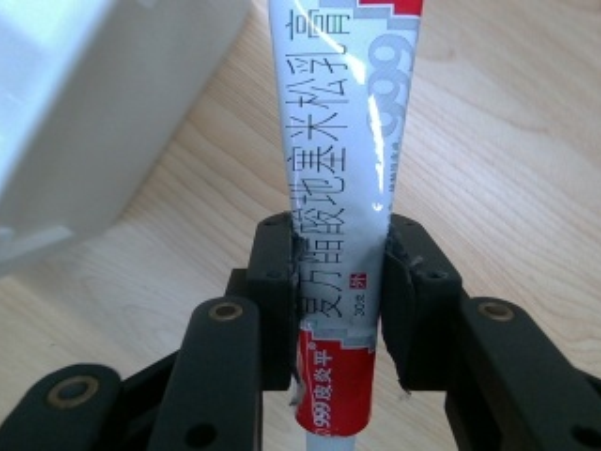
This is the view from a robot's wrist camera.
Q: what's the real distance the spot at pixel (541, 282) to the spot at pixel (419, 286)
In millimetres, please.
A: ~189 mm
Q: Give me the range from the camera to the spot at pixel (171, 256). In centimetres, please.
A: It's roughly 23.0 cm from the lens.
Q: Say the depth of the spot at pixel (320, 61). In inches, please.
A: It's 3.1 in away.
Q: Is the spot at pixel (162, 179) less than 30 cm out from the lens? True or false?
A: true
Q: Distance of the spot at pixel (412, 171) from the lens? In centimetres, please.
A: About 21.7 cm.
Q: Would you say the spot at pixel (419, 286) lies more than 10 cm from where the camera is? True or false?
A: false
